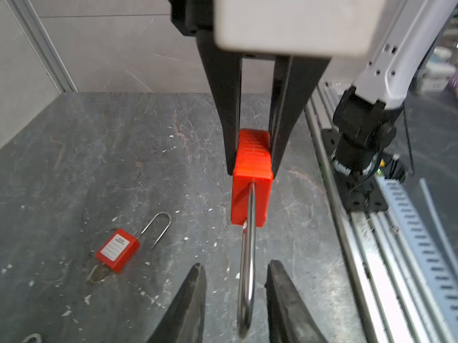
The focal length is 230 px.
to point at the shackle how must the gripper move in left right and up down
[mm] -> right 5 and up 9
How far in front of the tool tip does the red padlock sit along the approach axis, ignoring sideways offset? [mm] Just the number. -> 27
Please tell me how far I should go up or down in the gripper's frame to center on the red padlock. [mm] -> up 18
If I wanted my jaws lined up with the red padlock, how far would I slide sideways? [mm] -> right 9
